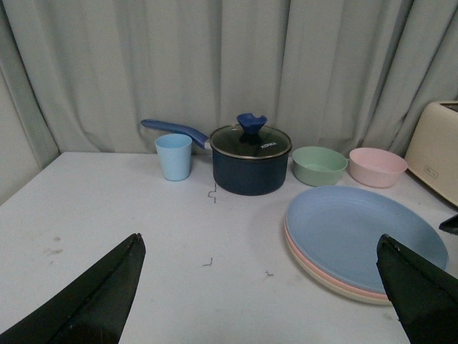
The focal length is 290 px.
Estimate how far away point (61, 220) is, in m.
0.502
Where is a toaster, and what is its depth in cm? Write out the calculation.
Location: (431, 155)
Endpoints: (431, 102), (431, 188)
Apparent span = 188 - 102 = 86 px
Real span: about 18.3 cm
Distance = focal length * real span / apparent span = 290 * 18.3 / 86 = 61.7 cm
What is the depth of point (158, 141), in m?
0.600
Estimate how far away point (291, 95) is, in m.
0.608
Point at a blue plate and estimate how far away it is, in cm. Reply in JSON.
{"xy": [336, 223], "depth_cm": 48.4}
